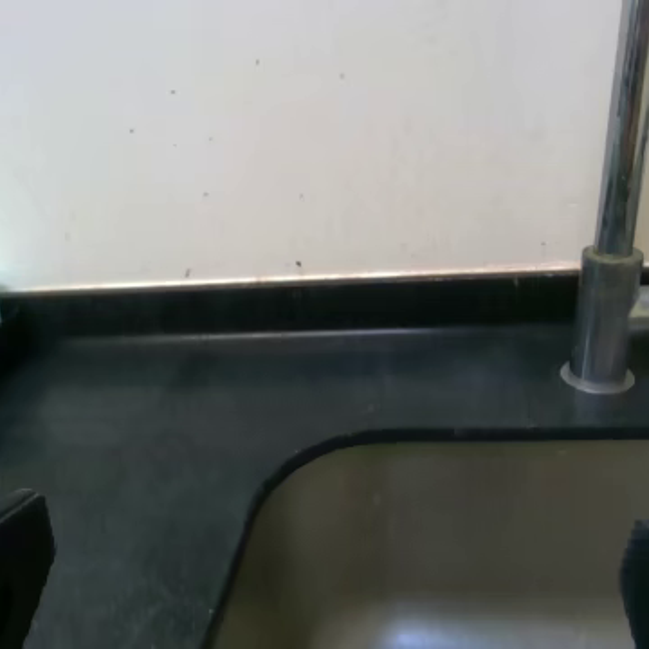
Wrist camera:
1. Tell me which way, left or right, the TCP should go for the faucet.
Right, as far as I can tell.
